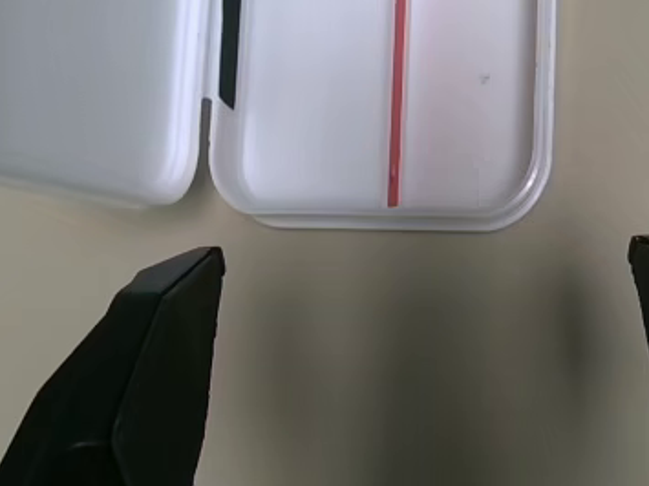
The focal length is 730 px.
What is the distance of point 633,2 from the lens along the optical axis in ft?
0.567

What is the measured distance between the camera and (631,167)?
0.549ft

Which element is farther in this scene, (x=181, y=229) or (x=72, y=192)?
(x=181, y=229)

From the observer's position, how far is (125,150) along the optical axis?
0.169 meters

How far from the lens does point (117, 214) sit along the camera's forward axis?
0.676 feet

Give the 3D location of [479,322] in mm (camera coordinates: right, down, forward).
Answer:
(38, 19, 173)

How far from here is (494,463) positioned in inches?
6.61

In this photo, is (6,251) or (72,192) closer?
(72,192)

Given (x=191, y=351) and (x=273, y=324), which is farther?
(x=273, y=324)

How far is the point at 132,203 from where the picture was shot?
0.174 meters

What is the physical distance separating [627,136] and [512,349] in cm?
5.9

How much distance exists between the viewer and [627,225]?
0.166 metres

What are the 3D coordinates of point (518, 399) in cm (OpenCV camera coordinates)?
(4.6, 3.7, 16.8)

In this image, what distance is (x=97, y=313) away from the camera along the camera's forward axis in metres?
0.205

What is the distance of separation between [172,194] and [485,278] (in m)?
0.079

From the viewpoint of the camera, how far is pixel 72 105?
0.155 metres

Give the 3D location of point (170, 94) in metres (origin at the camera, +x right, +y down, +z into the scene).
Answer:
(-0.038, -0.037, 0.184)

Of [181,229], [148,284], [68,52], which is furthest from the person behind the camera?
[181,229]

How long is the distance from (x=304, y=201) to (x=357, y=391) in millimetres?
50

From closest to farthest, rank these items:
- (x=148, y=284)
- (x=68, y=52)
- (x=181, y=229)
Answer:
1. (x=148, y=284)
2. (x=68, y=52)
3. (x=181, y=229)

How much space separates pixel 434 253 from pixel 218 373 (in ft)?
0.213

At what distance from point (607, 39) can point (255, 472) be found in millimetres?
140

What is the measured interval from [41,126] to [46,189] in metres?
0.013
